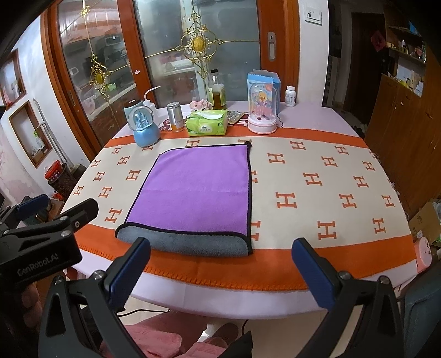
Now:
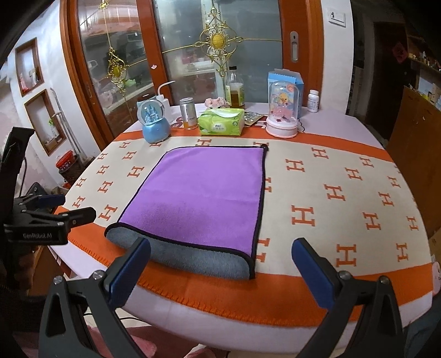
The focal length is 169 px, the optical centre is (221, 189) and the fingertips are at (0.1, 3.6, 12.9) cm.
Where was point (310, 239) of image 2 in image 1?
[294, 218]
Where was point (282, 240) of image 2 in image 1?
[271, 221]
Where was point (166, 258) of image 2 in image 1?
[176, 247]
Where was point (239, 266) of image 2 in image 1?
[239, 245]
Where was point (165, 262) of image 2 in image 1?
[176, 250]
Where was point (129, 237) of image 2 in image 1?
[140, 234]
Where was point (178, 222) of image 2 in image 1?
[182, 215]
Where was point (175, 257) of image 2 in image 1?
[184, 245]
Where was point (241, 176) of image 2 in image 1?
[230, 171]
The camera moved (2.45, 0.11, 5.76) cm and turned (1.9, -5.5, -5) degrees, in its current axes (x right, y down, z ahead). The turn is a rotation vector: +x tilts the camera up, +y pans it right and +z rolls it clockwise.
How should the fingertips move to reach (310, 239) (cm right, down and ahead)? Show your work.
Same point in image 1: (294, 218)
Lens distortion: too large to triangulate
Estimated depth ≈ 25.8 cm
Right of the camera ≈ 15.8 cm
Down from the camera ≈ 8.8 cm
From the fingertips = (right, down, depth) − fingertips = (15.8, 8.8, 25.8) − (0.1, 3.6, 12.9) = (15.7, 5.2, 12.9) cm
Would closing now pinch that exact spot? no
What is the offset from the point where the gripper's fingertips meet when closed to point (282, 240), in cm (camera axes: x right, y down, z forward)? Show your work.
Same point in image 1: (271, 221)
Lens distortion: small
With the camera's turn undone = (271, 221) rotated by (-1.9, 5.5, 5) degrees = (286, 233)
Parallax in y = 233 − 240 = -7 px, too small to triangulate
Estimated depth ≈ 26.6 cm
Right of the camera ≈ 10.4 cm
Down from the camera ≈ 8.7 cm
From the fingertips = (right, down, depth) − fingertips = (10.4, 8.7, 26.6) − (0.1, 3.6, 12.9) = (10.3, 5.1, 13.7) cm
Would closing now pinch that exact spot? no
